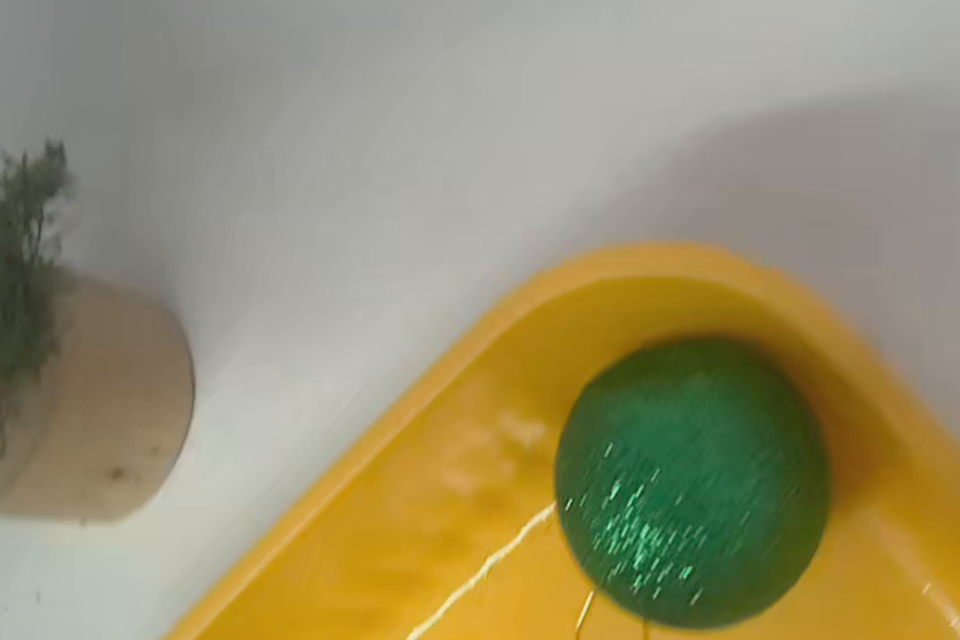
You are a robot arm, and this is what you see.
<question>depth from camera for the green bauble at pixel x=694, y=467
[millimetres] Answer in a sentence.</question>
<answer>The green bauble at pixel x=694, y=467 sits 157mm from the camera.</answer>
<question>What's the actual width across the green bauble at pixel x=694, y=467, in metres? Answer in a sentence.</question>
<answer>In reality, the green bauble at pixel x=694, y=467 is 0.053m wide.</answer>
